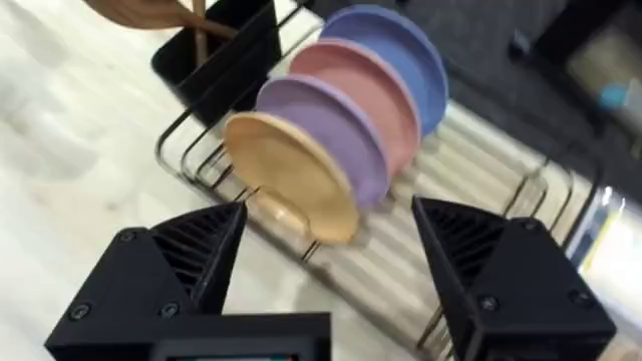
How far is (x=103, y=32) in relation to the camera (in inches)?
21.65

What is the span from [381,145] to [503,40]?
1647mm

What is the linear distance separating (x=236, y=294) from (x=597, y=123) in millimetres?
1695

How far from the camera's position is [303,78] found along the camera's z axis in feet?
1.135

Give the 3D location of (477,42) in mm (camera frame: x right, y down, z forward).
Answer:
(694, -605, 1668)

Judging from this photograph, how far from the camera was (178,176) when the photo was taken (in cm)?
47.0

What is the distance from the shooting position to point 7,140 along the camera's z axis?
48.8 centimetres

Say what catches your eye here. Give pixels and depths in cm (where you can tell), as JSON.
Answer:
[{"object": "blue plate", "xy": [402, 45], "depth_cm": 39.9}, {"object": "orange plate", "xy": [291, 181], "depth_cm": 40.7}, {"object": "salmon-pink plate", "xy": [379, 89], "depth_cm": 38.0}, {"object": "purple plate", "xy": [336, 126], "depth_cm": 38.5}, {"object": "black wire rack", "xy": [201, 150]}]

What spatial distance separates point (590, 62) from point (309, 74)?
1618 millimetres

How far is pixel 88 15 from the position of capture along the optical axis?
22.03 inches

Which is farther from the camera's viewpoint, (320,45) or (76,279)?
(76,279)

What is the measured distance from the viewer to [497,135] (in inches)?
20.12

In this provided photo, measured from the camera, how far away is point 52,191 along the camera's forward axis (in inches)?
18.44

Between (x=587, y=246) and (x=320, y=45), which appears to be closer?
(x=320, y=45)

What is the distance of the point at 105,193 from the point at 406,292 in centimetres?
39.8

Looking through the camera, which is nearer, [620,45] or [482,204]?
[482,204]

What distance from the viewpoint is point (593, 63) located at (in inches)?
59.89

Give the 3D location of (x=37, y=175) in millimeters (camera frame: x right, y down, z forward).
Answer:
(-373, 1, 474)
